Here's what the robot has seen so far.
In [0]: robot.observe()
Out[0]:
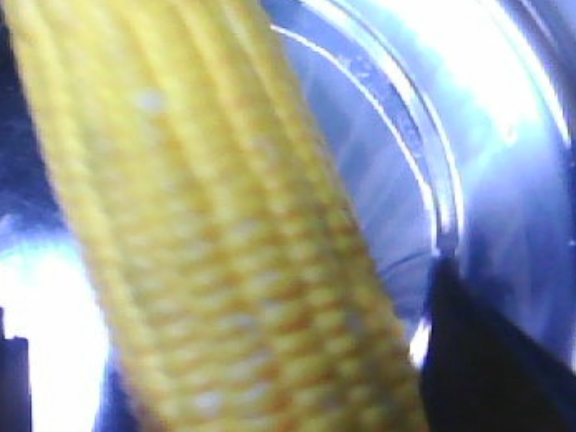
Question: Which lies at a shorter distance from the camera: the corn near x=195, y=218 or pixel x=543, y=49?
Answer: The corn near x=195, y=218

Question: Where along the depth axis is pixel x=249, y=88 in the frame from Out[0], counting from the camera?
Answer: ~10.8 cm

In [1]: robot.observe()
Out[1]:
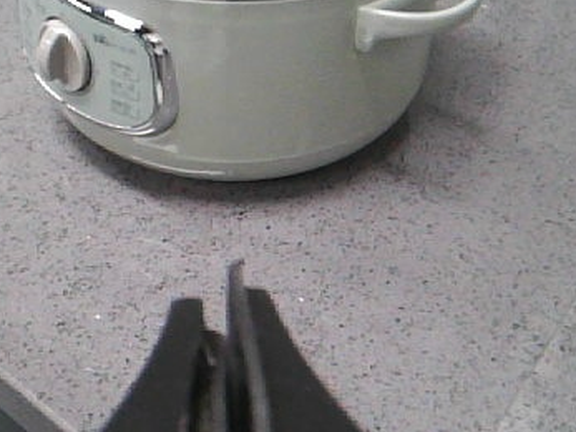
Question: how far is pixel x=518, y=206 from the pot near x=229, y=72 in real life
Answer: ~18.9 cm

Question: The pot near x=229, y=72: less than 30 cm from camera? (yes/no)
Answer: No

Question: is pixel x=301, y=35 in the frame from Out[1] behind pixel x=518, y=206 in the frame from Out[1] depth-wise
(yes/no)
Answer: No

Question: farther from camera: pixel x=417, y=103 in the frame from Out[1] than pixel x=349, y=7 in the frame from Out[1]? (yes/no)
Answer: Yes

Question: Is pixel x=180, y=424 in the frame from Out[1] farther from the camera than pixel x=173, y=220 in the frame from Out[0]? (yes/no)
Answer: No

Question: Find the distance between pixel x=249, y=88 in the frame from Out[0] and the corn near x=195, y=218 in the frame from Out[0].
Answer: ~1.9 cm

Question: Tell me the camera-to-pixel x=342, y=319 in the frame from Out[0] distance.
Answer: ~10.8 cm

